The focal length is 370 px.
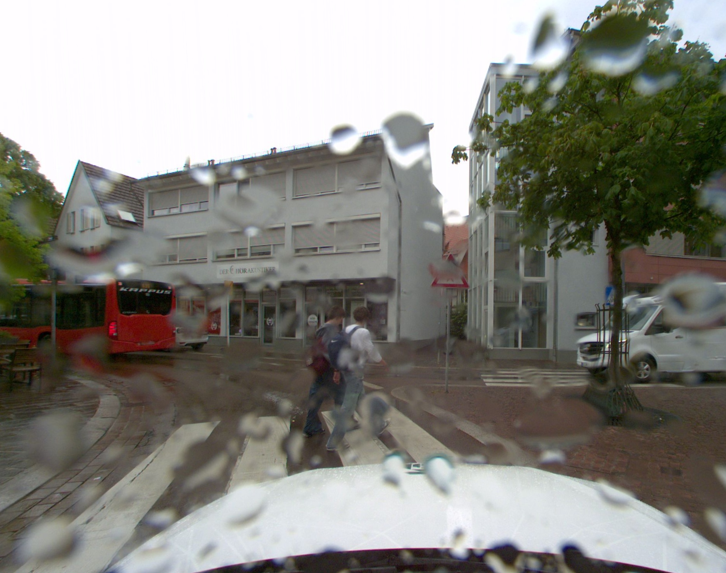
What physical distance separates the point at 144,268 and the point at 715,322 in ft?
86.3

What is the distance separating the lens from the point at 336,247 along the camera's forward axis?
17.6m

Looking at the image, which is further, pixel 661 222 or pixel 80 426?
pixel 80 426

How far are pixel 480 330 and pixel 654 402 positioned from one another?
418 inches

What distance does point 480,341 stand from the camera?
1784cm

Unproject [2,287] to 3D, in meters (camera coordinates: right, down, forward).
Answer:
(-10.27, 0.13, 12.51)

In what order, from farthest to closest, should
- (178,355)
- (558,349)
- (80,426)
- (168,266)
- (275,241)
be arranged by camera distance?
(168,266)
(275,241)
(178,355)
(558,349)
(80,426)

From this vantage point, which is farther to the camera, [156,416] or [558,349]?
[558,349]

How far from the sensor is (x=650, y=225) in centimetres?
548

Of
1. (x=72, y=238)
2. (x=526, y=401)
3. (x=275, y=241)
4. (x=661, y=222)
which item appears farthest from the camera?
(x=72, y=238)

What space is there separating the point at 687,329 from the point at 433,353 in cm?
998

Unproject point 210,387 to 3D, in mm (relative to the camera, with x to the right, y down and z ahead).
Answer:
(-3552, 2410, 9362)

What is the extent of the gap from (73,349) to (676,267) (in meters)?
24.2

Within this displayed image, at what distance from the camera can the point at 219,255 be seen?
1771 cm

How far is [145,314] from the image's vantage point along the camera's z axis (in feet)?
49.5

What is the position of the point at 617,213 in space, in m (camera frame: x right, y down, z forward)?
(3.48, -0.99, 4.74)

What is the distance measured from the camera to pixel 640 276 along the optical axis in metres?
14.4

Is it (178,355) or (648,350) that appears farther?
(178,355)

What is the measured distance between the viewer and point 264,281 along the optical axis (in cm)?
1915

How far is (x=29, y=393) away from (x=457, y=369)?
421 inches

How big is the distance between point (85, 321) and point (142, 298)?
7.05 feet

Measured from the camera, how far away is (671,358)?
29.0ft

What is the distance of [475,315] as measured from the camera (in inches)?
758
